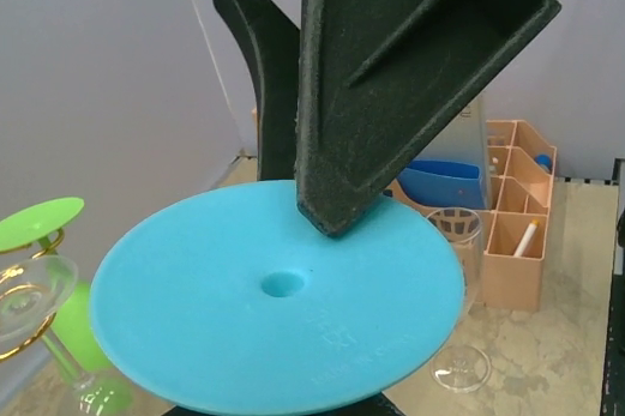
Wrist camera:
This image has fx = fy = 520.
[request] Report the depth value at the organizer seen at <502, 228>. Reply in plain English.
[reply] It's about 65.6 centimetres away.
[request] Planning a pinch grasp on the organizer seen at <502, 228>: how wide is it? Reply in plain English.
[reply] About 8.2 centimetres.
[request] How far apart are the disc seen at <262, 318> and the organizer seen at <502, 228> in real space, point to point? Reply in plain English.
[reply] Approximately 61.0 centimetres.
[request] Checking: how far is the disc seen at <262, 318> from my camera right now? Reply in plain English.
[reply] 9.2 centimetres or so.
